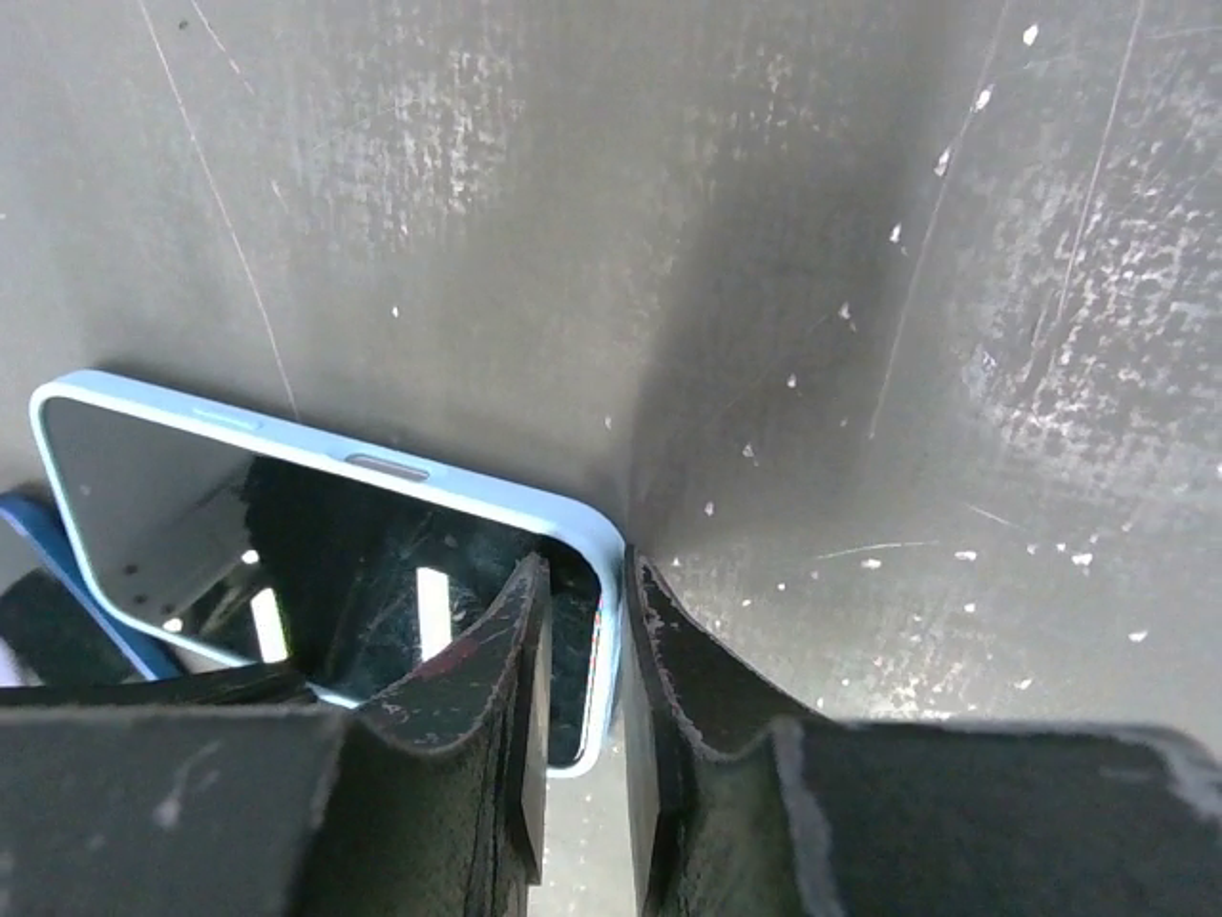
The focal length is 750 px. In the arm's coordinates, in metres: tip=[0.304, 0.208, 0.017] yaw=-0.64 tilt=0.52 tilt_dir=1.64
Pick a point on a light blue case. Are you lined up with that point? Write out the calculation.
Light blue case: pixel (558, 516)
Where the gripper would land: (592, 566)
Gap right in the image ≈ -0.008 m
Gap up in the image ≈ 0.010 m
Image right, in the arm's axes = (cos(yaw), sin(yaw)) = (cos(-0.64), sin(-0.64)) = (0.802, -0.597)
Image up, in the arm's axes = (-sin(yaw), cos(yaw)) = (0.597, 0.802)
Move = gap right × image right + gap up × image up = -0.008 × (0.802, -0.597) + 0.010 × (0.597, 0.802) = (0.000, 0.013) m
New position = tip + move = (0.304, 0.208) + (0.000, 0.013) = (0.304, 0.221) m
Distance to move = √(0.000² + 0.013²) = 0.013 m
Lined up (within 0.02 m)? 0.013 < 0.02, so yes
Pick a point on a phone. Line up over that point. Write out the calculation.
Phone: pixel (249, 535)
Where the gripper would land: (592, 566)
Gap right in the image ≈ -0.087 m
Gap up in the image ≈ -0.011 m, after correcting for the viewing angle (in raw pixels, the point is above the landing spot)
Image right, in the arm's axes = (cos(yaw), sin(yaw)) = (cos(-0.64), sin(-0.64)) = (0.802, -0.597)
Image up, in the arm's axes = (-sin(yaw), cos(yaw)) = (0.597, 0.802)
Move = gap right × image right + gap up × image up = -0.087 × (0.802, -0.597) + (-0.011) × (0.597, 0.802) = (-0.076, 0.043) m
New position = tip + move = (0.304, 0.208) + (-0.076, 0.043) = (0.228, 0.251) m
Distance to move = √((-0.076)² + 0.043²) = 0.087 m
Lined up to begin with (within 0.02 m)? 0.087 ≥ 0.02, so no
